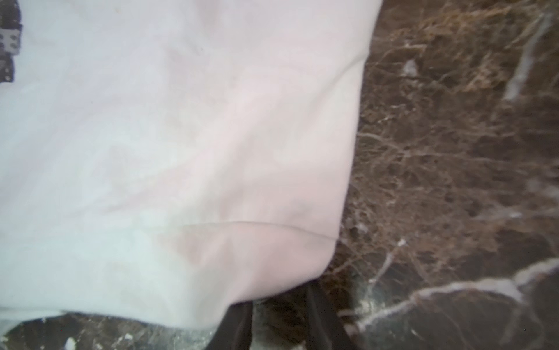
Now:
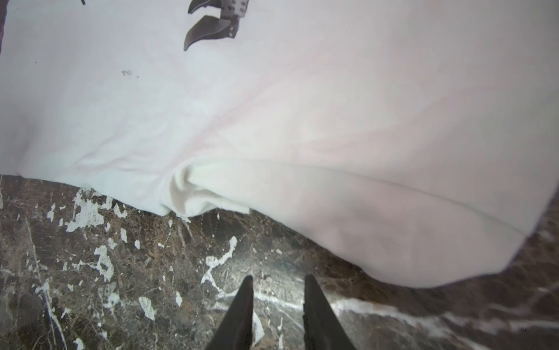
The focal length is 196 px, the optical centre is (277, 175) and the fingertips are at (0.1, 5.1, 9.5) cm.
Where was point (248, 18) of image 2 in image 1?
[24, 59]
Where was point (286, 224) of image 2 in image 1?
[104, 313]
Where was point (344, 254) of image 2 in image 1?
[180, 324]
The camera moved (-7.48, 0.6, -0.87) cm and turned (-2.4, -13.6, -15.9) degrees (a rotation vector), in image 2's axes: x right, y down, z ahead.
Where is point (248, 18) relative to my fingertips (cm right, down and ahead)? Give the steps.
In image 1: (24, 59)
Lens distortion: small
Corrected for the turn = (24, 59) rotated by (2.4, 13.6, 15.9) degrees = (147, 25)
Shift in x = 147 - 248 = -101 px
Pixels from centre = 147 - 277 = -130 px
Depth = (focal length * move right - pixels from centre * move ahead) / shift = (196 * (-7.48) - (-130) * (-0.87)) / (-101) = (-1466.08 - 113.1) / (-101) = -1579.18 / (-101) = 15.6 cm
Right of the camera ~ -2.3 cm
Down from the camera ~ -11.6 cm
From the fingertips = (right, down, depth) - fingertips = (-2.3, -11.6, 15.6) - (0.1, 5.1, 9.5) = (-2.4, -16.7, 6.1) cm
If I closed now, would that point be between the fingertips? no
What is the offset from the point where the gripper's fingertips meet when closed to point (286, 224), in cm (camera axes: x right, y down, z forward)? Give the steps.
In image 1: (104, 313)
Lens distortion: small
Corrected for the turn = (104, 313) rotated by (2.4, 13.6, 15.9) degrees = (153, 243)
Shift in x = 153 - 286 = -133 px
Pixels from centre = 153 - 277 = -124 px
Depth = (focal length * move right - pixels from centre * move ahead) / shift = (196 * (-7.48) - (-124) * (-0.87)) / (-133) = (-1466.08 - 107.88) / (-133) = -1573.96 / (-133) = 11.8 cm
Right of the camera ~ 0.6 cm
Down from the camera ~ 2.8 cm
From the fingertips = (right, down, depth) - fingertips = (0.6, 2.8, 11.8) - (0.1, 5.1, 9.5) = (0.5, -2.3, 2.3) cm
If I closed now, would that point be between the fingertips? no
